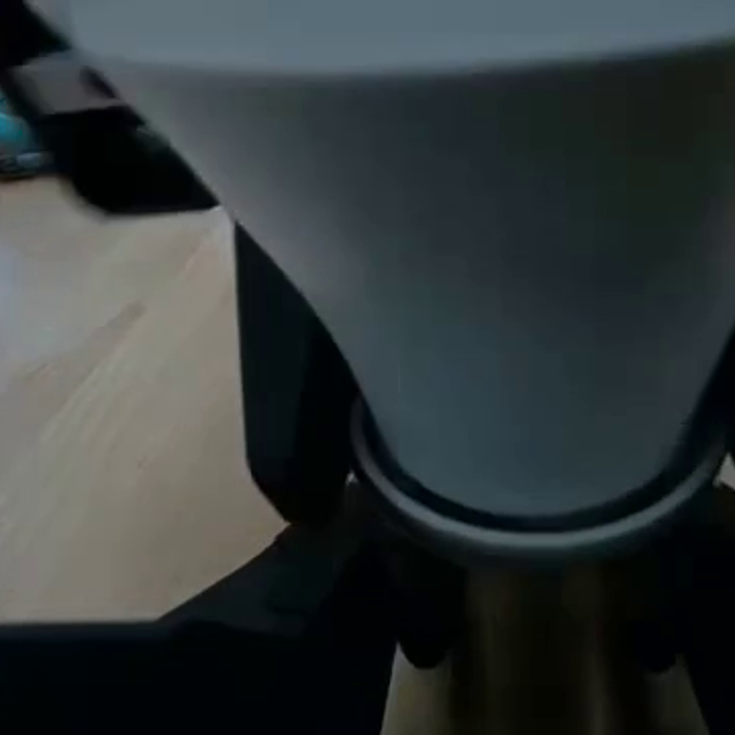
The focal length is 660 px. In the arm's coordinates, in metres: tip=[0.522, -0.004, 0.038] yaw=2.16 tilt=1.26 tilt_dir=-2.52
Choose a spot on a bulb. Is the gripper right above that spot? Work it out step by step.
Bulb: pixel (505, 225)
Where the gripper would land: (540, 605)
Gap right in the image ≈ 0.000 m
Gap up in the image ≈ -0.034 m (measured parallel to the ground, though from here the point appears above the landing spot)
Image right, in the arm's axes = (cos(yaw), sin(yaw)) = (cos(2.16), sin(2.16)) = (-0.556, 0.831)
Image up, in the arm's axes = (-sin(yaw), cos(yaw)) = (-0.831, -0.556)
Move = gap right × image right + gap up × image up = 0.000 × (-0.556, 0.831) + (-0.034) × (-0.831, -0.556) = (0.028, 0.019) m
Target = tip + move = (0.522, -0.004) + (0.028, 0.019) = (0.550, 0.015) m
Length of the move = √(0.028² + 0.019²) = 0.034 m
Lined up (within 0.02 m)? 0.034 ≥ 0.02, so no
